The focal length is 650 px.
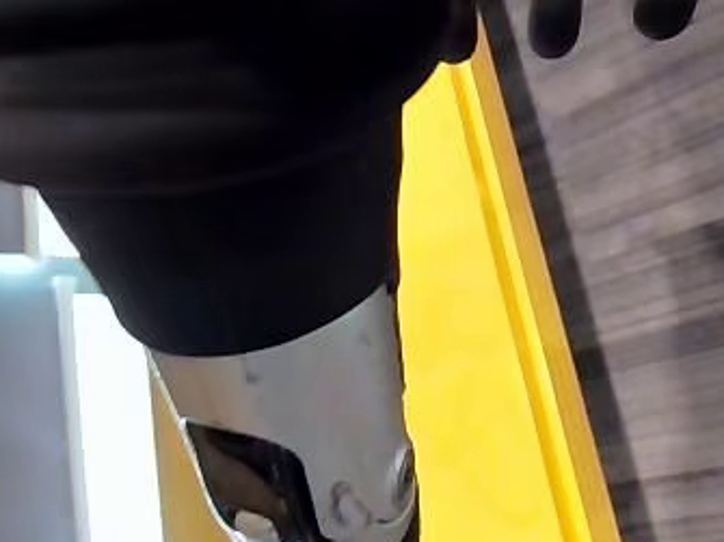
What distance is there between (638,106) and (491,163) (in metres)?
0.20

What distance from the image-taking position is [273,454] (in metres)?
0.08

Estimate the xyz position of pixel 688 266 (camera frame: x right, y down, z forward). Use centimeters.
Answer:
(29.8, -0.3, 57.3)

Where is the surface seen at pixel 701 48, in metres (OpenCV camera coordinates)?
(0.315, -0.206, 0.562)

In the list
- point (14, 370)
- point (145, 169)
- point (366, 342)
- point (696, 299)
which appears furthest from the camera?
point (14, 370)

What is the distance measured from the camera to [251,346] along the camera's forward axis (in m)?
0.07

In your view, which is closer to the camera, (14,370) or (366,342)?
(366,342)

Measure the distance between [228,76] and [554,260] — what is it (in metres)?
0.64

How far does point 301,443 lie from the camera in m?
0.08

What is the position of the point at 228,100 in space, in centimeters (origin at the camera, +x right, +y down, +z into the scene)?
(-1.0, -1.3, 5.2)

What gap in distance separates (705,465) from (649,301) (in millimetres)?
148

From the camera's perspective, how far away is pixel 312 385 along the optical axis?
0.246ft

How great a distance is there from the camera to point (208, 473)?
0.277ft

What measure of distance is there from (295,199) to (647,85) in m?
0.63

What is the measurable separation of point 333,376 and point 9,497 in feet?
3.32

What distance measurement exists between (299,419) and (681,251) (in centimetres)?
58.3

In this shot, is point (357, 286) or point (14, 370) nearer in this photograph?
point (357, 286)

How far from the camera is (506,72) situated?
0.70 metres

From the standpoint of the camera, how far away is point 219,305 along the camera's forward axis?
0.224 feet

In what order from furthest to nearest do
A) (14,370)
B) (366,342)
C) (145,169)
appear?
(14,370), (366,342), (145,169)

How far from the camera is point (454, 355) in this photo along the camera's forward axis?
1.562 feet

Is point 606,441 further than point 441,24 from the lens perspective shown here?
Yes

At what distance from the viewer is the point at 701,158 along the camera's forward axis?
0.56m
